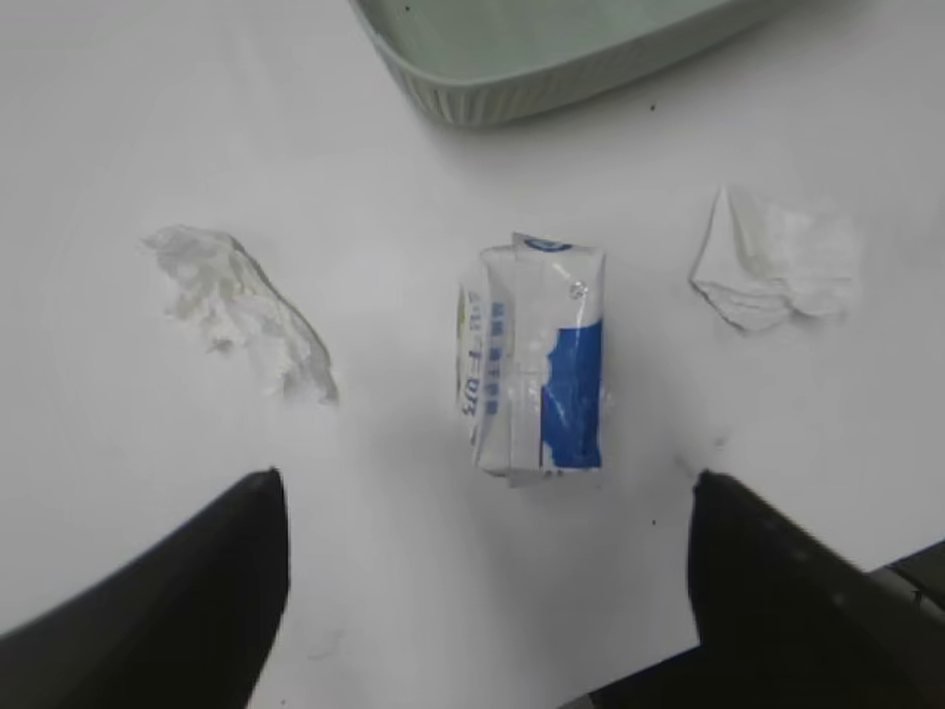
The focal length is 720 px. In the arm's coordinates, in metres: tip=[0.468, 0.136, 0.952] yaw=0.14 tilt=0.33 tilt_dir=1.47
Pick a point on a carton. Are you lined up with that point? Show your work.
Carton: pixel (532, 356)
Spot straight below the gripper: (448, 387)
Gap right in the picture ≈ 0.020 m
Gap up in the picture ≈ 0.021 m
Picture right, in the arm's axes = (cos(yaw), sin(yaw)) = (cos(0.14), sin(0.14)) = (0.990, 0.140)
Picture up, in the arm's axes = (-sin(yaw), cos(yaw)) = (-0.140, 0.990)
Move = gap right * picture right + gap up * picture up = 0.020 * (0.990, 0.140) + 0.021 * (-0.140, 0.990) = (0.017, 0.024) m
New position = tip + move = (0.468, 0.136) + (0.017, 0.024) = (0.485, 0.160) m
Distance to move = sqrt(0.017^2 + 0.024^2) = 0.029 m
Lined up (within 0.02 m)? 0.029 >= 0.02, so no
